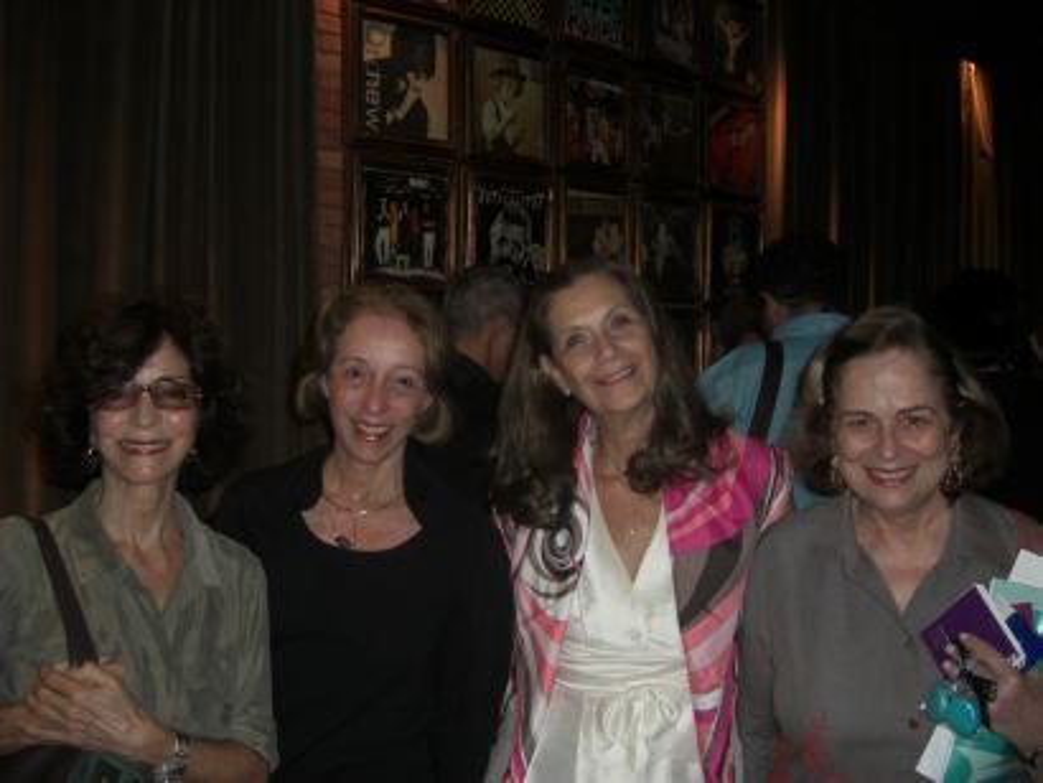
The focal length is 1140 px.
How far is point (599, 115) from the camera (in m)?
3.945
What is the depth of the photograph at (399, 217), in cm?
338.0
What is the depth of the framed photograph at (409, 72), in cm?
337.0
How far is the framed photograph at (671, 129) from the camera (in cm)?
426.0
